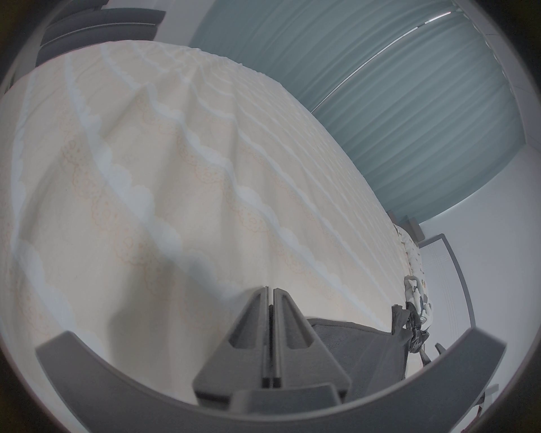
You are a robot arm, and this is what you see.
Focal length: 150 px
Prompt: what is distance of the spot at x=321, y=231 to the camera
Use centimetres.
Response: 19.0 centimetres.

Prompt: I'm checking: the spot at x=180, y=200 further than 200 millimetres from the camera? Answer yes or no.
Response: No.

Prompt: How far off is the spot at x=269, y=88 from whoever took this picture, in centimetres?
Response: 45.8 centimetres.

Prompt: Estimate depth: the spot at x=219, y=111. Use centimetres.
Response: 16.5 centimetres.

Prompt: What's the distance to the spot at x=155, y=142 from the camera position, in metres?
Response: 0.090 metres.

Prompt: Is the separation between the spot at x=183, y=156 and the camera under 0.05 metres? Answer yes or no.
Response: No.

